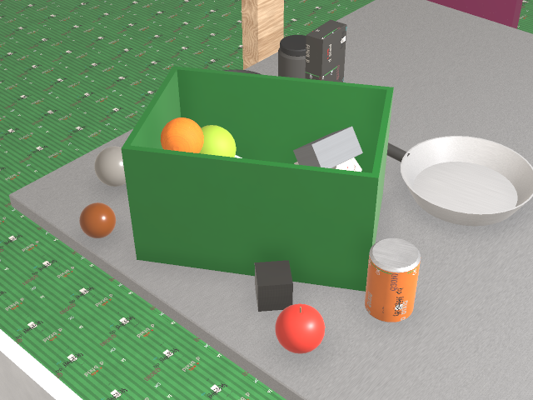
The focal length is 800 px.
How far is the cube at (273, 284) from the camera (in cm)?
122.6
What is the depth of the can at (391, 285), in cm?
120.0
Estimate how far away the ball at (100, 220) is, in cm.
128.9
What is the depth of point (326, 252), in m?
1.23
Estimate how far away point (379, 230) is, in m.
1.38
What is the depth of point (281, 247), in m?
1.24
